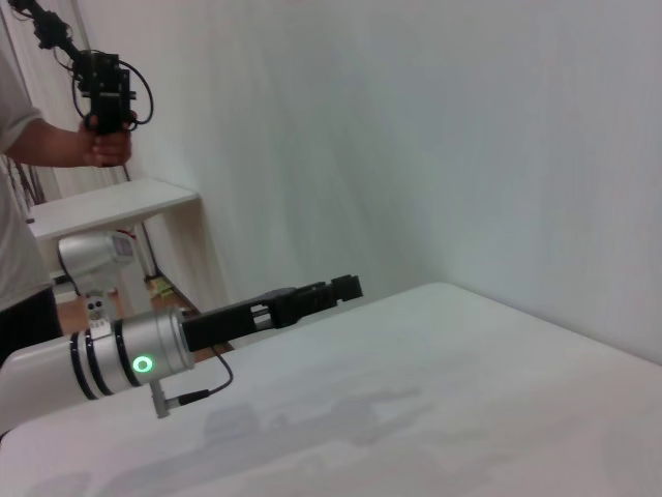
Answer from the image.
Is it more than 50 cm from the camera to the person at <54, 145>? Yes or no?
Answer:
yes
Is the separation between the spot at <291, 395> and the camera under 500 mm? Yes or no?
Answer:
no
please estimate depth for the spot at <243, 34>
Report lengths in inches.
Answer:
Approximately 50.7 in.
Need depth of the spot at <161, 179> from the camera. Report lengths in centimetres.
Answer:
The depth is 240.4 cm.
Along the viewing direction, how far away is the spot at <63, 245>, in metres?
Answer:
Roughly 0.453 m.
